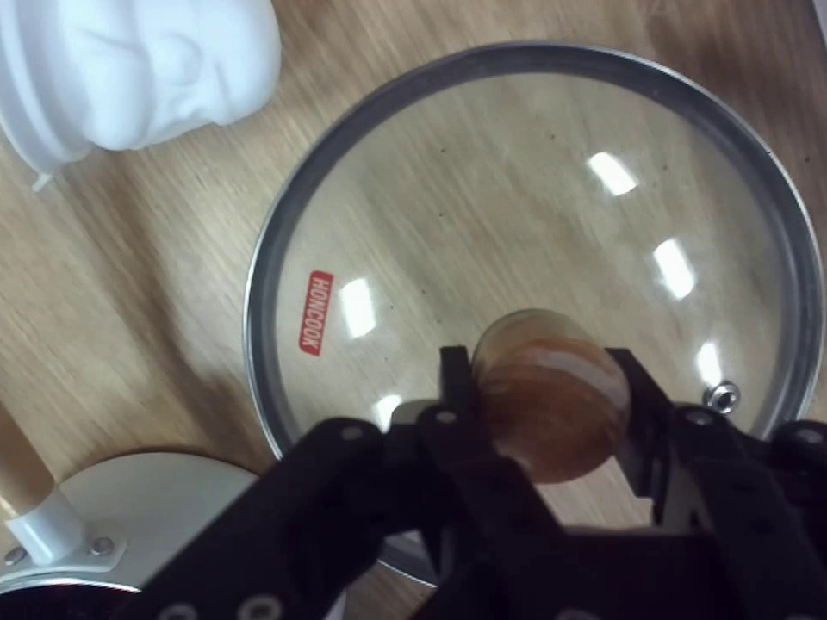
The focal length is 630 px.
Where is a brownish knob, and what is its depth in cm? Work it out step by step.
Location: (550, 380)
Edge pixels: (484, 333), (609, 458)
Apparent span = √((609 − 484)² + (458 − 333)²) = 177 px
Physical span ≈ 4.1 cm
Depth = focal length × physical span ÷ apparent span = 630 × 4.1 ÷ 177 = 14.6 cm
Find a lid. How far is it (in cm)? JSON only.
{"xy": [538, 179], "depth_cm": 22.7}
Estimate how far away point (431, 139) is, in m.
0.221
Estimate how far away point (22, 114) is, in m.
0.180
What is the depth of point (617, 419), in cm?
14.0
